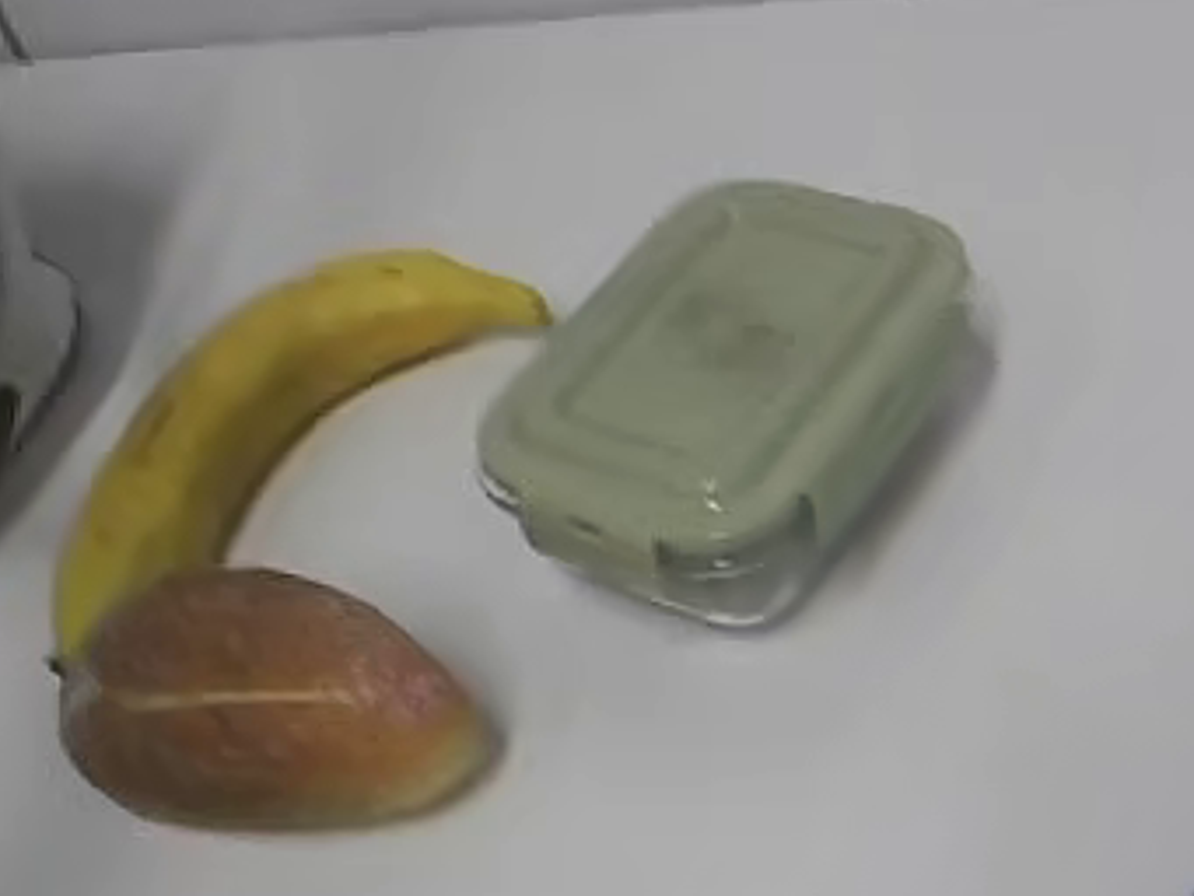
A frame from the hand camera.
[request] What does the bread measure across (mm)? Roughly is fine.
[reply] Maybe 67 millimeters.
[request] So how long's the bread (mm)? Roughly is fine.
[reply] Maybe 106 millimeters.
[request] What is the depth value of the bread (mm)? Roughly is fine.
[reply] About 425 millimeters from the camera.
